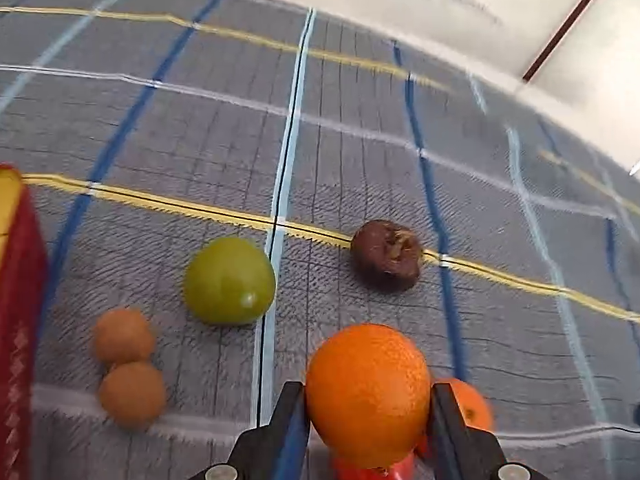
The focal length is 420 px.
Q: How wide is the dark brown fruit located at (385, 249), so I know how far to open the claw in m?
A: About 0.037 metres
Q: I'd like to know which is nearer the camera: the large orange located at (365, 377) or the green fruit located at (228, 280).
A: The large orange
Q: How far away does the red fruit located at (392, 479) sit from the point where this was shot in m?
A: About 0.149 metres
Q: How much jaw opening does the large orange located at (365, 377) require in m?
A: About 0.032 metres
